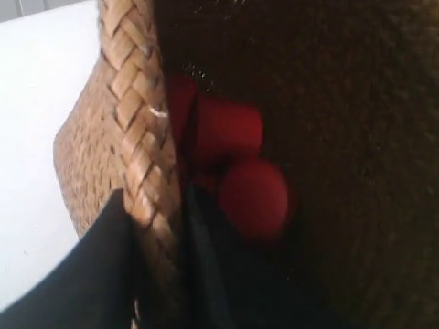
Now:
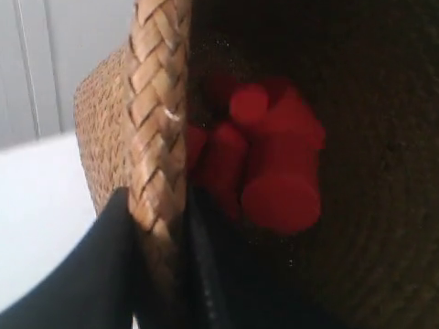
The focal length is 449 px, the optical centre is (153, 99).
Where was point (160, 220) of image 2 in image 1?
moved
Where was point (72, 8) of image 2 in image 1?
out of view
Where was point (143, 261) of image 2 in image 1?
on the gripper
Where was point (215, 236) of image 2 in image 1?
on the gripper
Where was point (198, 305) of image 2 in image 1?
on the gripper
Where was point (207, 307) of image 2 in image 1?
on the gripper
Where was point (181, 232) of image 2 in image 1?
on the gripper
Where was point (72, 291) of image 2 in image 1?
on the gripper
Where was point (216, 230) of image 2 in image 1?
on the gripper
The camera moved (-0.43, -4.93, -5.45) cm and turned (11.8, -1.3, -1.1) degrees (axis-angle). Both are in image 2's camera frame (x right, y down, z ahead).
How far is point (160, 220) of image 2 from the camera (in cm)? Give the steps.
Match in image 1: it moved, so can't triangulate
Estimated depth ~ 8.9 cm
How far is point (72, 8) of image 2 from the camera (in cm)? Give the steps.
Match in image 1: out of view, so can't triangulate
Estimated depth ~ 89.4 cm
